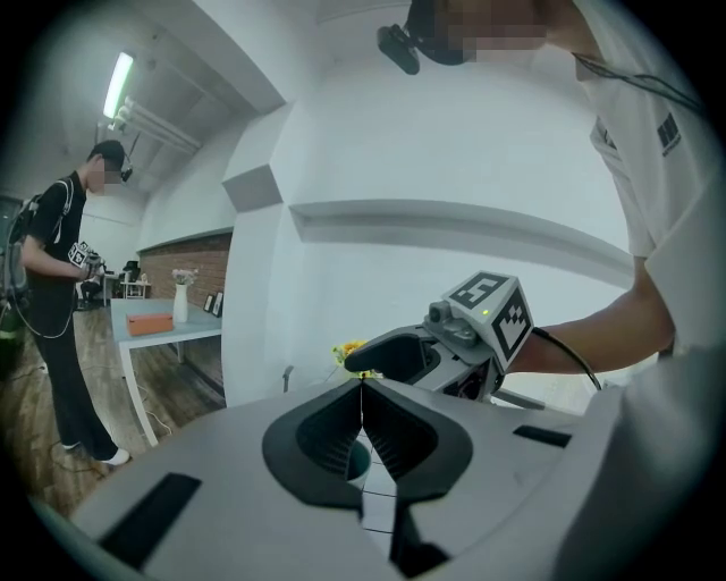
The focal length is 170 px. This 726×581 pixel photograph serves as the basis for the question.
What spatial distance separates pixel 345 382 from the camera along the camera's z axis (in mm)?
100

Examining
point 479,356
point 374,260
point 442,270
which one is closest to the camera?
point 479,356

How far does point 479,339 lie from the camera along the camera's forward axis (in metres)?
0.145

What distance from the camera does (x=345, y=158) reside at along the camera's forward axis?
0.724 m

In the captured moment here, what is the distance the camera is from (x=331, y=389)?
3.66 inches

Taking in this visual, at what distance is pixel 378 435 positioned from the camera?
0.084 m

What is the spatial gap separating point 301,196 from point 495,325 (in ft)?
3.075

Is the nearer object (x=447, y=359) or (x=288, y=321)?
(x=447, y=359)

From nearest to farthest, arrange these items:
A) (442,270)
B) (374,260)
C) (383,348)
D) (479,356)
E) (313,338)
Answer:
(479,356), (383,348), (442,270), (374,260), (313,338)

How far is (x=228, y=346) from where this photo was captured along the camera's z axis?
0.901m

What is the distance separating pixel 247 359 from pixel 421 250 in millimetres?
1098

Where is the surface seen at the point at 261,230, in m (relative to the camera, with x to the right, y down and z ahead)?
(-0.541, -0.327, 0.826)

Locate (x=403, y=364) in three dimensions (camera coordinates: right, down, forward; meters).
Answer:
(0.056, 0.098, 0.214)

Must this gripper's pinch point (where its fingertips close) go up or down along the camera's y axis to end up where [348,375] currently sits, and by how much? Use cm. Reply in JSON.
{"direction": "down", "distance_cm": 22.1}

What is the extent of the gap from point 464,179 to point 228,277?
4.406 ft

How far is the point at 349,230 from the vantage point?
872 millimetres

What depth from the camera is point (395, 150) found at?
65.3 centimetres

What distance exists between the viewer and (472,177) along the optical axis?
0.558m

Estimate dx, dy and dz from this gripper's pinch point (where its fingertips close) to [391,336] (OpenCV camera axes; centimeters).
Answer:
(3.2, 0.7, 11.0)

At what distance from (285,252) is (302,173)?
447 millimetres

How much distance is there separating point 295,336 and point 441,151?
122.5 centimetres

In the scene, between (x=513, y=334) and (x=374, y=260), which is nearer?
(x=513, y=334)

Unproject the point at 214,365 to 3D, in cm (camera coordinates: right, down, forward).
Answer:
(-145.0, 74.4, 131.4)

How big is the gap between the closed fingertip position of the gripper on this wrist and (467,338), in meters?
0.101

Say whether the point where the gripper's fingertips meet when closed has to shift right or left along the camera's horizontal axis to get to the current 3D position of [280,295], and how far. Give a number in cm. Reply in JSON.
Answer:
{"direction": "left", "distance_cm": 43.8}

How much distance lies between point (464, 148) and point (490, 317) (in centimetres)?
86.7

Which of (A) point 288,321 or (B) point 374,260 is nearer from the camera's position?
(B) point 374,260
